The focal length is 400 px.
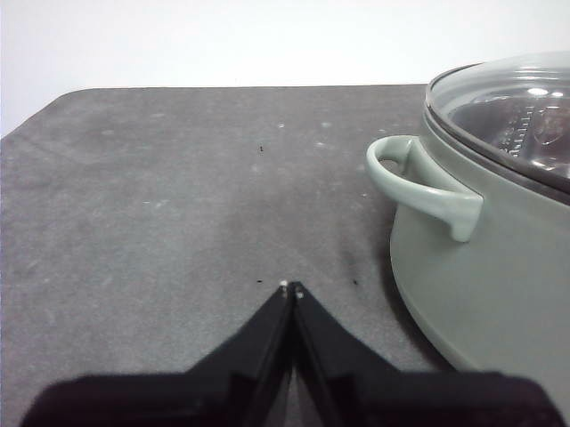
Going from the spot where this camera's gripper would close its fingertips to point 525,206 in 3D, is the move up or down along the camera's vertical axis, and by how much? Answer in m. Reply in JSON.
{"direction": "up", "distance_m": 0.030}

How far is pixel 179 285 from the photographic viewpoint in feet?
1.008

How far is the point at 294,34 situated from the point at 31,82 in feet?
1.546

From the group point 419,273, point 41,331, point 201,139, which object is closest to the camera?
point 419,273

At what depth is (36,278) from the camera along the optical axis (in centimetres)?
31.3

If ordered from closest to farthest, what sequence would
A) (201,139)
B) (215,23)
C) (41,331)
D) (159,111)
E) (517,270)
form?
(517,270), (41,331), (201,139), (159,111), (215,23)

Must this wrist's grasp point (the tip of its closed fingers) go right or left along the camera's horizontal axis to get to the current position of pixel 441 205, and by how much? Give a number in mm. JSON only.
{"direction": "right", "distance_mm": 70}

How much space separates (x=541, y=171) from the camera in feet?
0.538

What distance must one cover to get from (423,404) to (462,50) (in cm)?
82.8

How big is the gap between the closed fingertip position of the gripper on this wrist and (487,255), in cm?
10.9

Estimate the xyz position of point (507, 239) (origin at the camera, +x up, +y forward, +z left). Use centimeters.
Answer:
(-1.1, 18.1, -9.6)

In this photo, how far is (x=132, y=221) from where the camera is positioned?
37.9cm

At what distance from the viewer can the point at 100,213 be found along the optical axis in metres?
0.391

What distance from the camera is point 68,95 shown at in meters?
0.700

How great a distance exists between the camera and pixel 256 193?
42.4 cm

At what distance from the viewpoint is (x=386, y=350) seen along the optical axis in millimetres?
258

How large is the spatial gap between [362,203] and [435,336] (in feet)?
0.635

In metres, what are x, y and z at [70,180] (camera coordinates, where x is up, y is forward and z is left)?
(0.037, 0.445, 0.242)

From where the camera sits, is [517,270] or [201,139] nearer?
[517,270]

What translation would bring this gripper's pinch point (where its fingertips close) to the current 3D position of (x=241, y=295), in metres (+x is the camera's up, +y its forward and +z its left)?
(-0.033, 0.166, 0.037)

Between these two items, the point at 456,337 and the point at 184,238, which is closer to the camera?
the point at 456,337

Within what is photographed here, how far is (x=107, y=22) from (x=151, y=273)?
0.553m

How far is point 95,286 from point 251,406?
27.6 centimetres

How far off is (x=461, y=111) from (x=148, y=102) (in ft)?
1.766

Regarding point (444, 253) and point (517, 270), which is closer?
point (517, 270)

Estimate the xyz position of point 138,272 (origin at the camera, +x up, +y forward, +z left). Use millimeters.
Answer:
(-46, 319, 120)

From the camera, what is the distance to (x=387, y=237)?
14.07 inches
